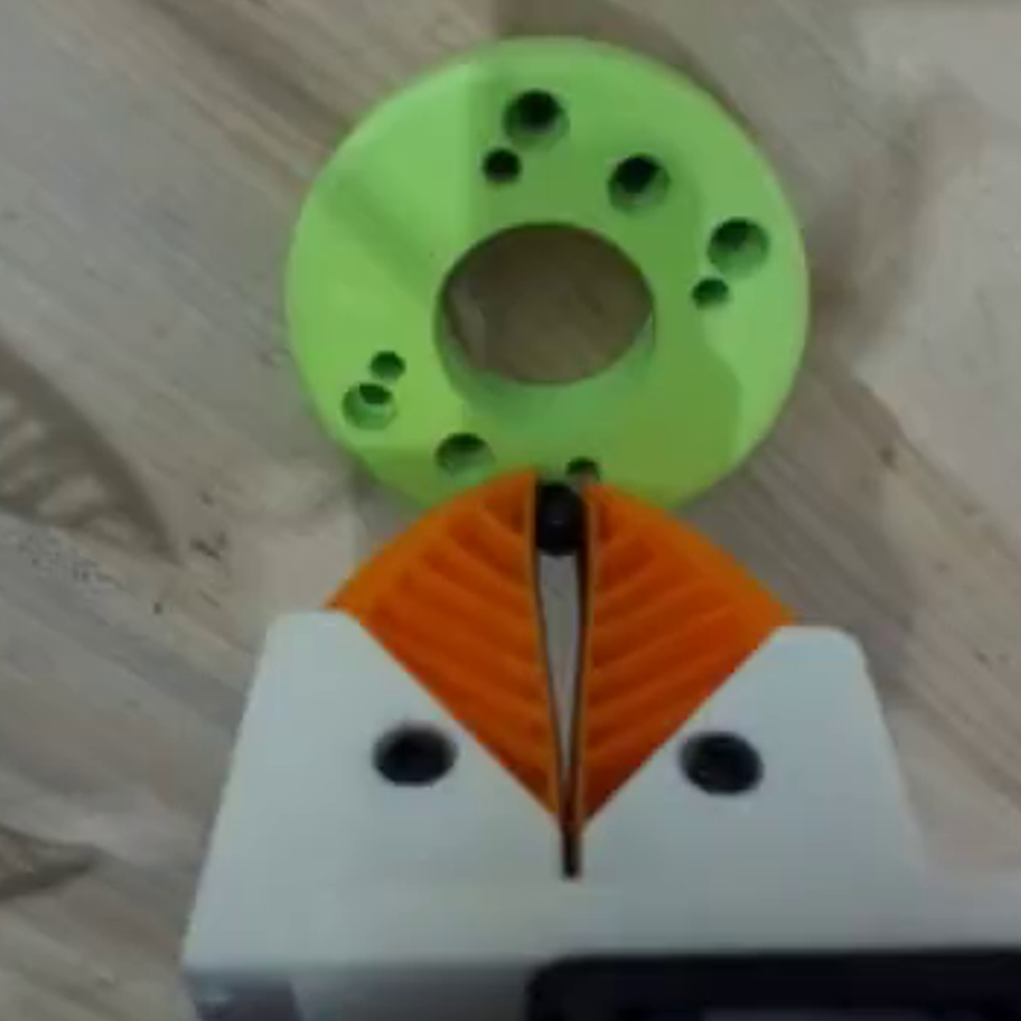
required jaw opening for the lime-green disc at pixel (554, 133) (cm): 8.5
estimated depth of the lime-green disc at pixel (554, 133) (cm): 16.6
